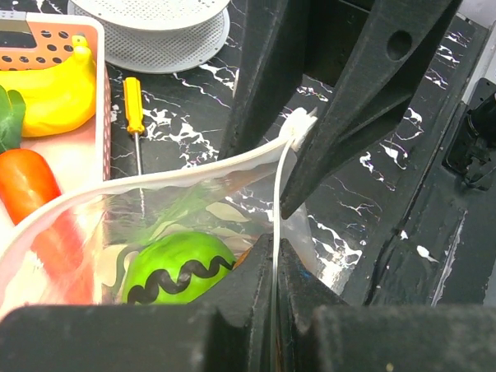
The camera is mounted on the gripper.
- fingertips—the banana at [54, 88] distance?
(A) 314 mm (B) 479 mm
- A
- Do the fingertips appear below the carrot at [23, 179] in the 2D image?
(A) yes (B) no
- A
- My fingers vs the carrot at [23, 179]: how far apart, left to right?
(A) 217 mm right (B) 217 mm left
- B
